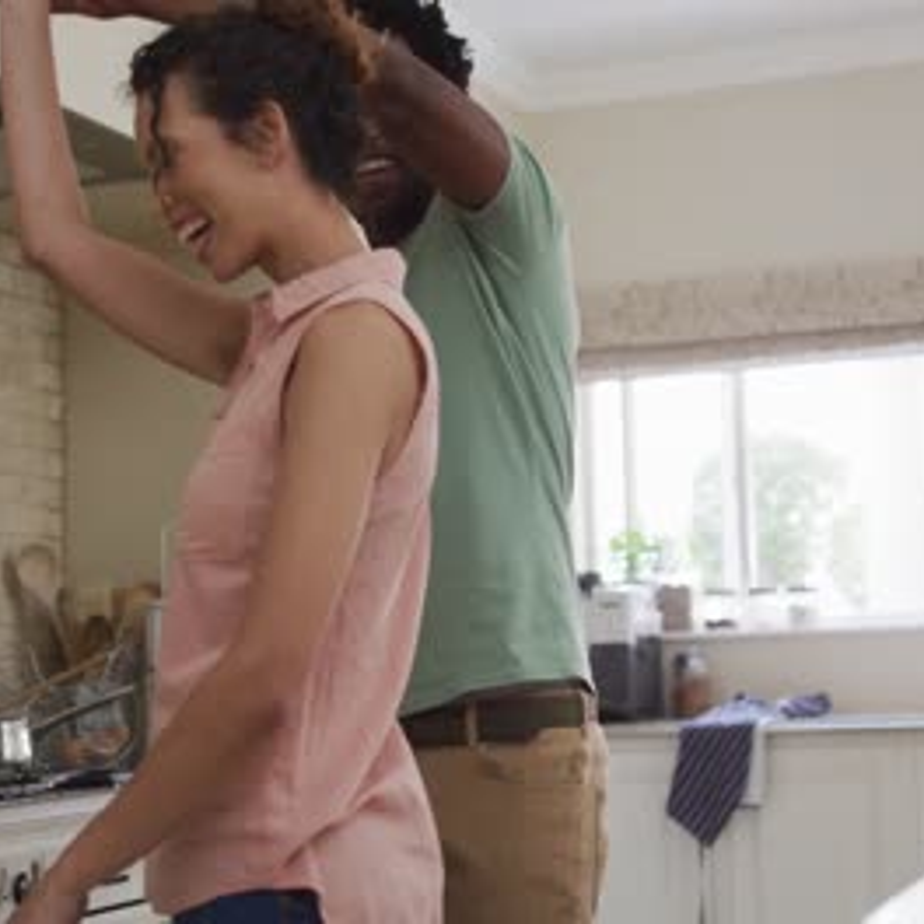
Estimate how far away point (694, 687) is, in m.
5.484
